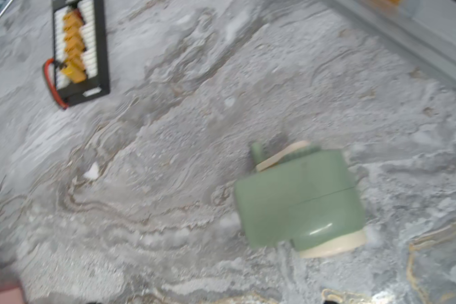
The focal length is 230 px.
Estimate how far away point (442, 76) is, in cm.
19.8
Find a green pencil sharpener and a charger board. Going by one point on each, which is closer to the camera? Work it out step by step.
Green pencil sharpener: pixel (296, 201), depth ≈ 15.7 cm
Charger board: pixel (80, 45), depth ≈ 28.3 cm
Comparison: 15.7 < 28.3
Answer: green pencil sharpener
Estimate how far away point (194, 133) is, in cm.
24.8
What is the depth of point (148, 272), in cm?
24.1
